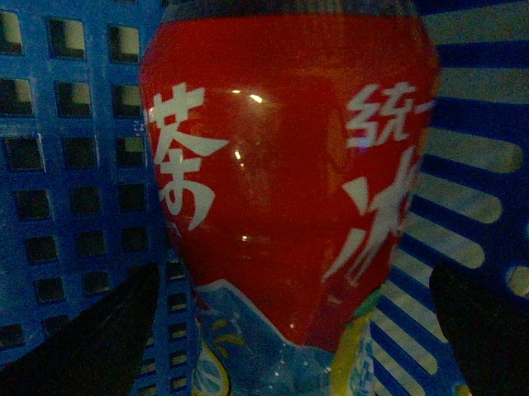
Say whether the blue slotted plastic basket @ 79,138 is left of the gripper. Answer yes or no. yes
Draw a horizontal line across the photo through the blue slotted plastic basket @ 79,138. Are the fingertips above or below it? below
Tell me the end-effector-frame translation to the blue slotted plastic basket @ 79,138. left by 6.0 cm, up by 3.9 cm, forward by 1.2 cm
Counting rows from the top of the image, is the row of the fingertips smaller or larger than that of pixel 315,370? smaller
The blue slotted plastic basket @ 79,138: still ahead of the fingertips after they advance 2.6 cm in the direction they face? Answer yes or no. no
